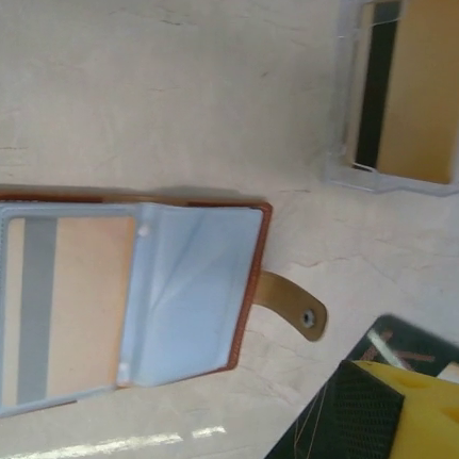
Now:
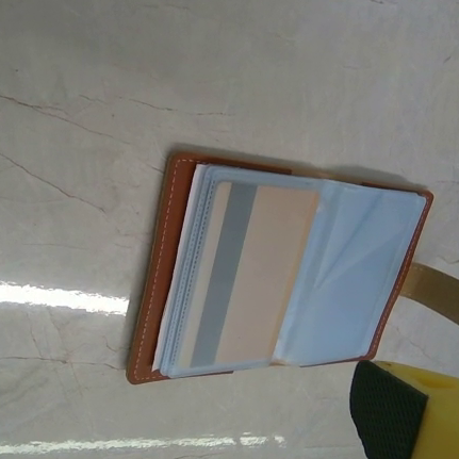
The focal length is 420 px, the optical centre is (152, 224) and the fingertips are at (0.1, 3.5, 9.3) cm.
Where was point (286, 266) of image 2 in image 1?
[112, 292]
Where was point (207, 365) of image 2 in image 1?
[38, 400]
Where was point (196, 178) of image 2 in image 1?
out of view
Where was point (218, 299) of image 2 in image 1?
[36, 334]
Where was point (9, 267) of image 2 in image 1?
out of view
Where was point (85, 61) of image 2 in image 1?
out of view
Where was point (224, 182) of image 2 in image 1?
[15, 219]
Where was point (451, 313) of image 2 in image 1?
[294, 321]
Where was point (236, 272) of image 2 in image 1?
[52, 305]
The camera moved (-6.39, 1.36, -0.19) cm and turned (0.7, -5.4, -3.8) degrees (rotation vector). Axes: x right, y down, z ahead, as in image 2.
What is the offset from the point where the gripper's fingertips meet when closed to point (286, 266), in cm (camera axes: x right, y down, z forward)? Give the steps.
Match in image 1: (112, 292)
Lens distortion: small
Corrected for the turn = (112, 292) rotated by (-0.7, 5.4, 3.8) degrees = (147, 295)
Shift in x = 147 − 286 = -139 px
Pixels from centre = 147 − 152 = -5 px
Depth = (focal length × move right − pixels from centre × move ahead) ÷ shift = (420 × (-6.39) − (-5) × (-0.19)) ÷ (-139) = (-2683.8 − 0.95) ÷ (-139) = -2684.75 ÷ (-139) = 19.3 cm
Right of the camera = (x − centre x) × depth ÷ focal length = (286 − 152) × 19.3 ÷ 420 = 6.2 cm
Down from the camera = (y − centre y) × depth ÷ focal length = (266 − 224) × 19.3 ÷ 420 = 1.9 cm
From the fingertips = (right, down, depth) − fingertips = (6.2, 1.9, 19.3) − (0.1, 3.5, 9.3) = (6.1, -1.6, 10.0) cm
Is that point where the fingertips would close? no
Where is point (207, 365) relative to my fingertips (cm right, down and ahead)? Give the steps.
Match in image 1: (38, 400)
Lens distortion: small
Corrected for the turn = (38, 400) rotated by (-0.7, 5.4, 3.8) degrees = (68, 396)
Shift in x = 68 − 207 = -139 px
Pixels from centre = 68 − 152 = -84 px
Depth = (focal length × move right − pixels from centre × move ahead) ÷ shift = (420 × (-6.39) − (-84) × (-0.19)) ÷ (-139) = (-2683.8 − 15.96) ÷ (-139) = -2699.76 ÷ (-139) = 19.4 cm
Right of the camera = (x − centre x) × depth ÷ focal length = (207 − 152) × 19.4 ÷ 420 = 2.5 cm
Down from the camera = (y − centre y) × depth ÷ focal length = (365 − 224) × 19.4 ÷ 420 = 6.5 cm
From the fingertips = (right, down, depth) − fingertips = (2.5, 6.5, 19.4) − (0.1, 3.5, 9.3) = (2.4, 3.0, 10.1) cm
Is that point where the fingertips would close? no
